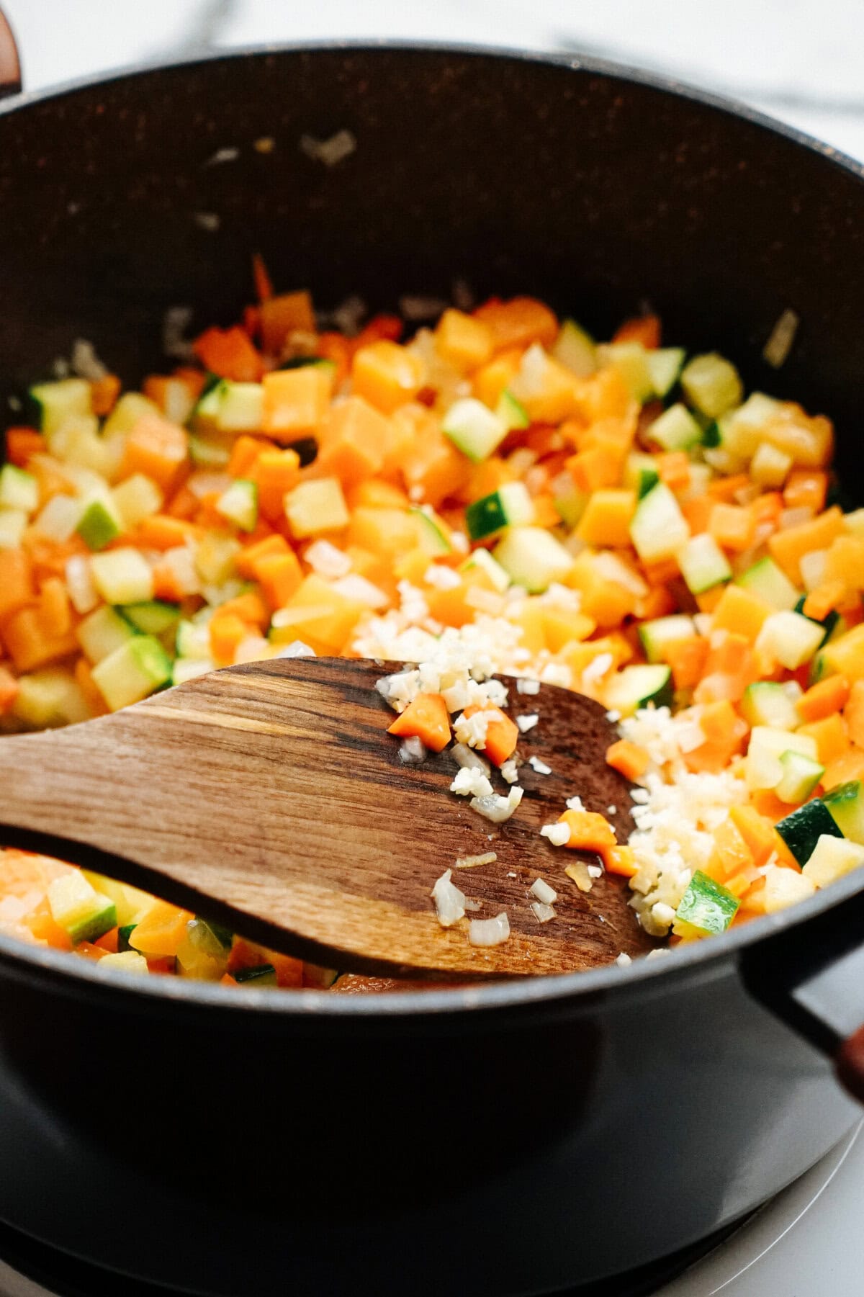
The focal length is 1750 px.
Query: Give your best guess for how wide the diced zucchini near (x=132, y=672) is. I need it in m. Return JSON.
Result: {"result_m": 0.011}
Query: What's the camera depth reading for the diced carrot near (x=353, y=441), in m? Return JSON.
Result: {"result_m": 0.366}
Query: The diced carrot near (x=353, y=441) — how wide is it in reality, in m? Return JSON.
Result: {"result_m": 0.014}
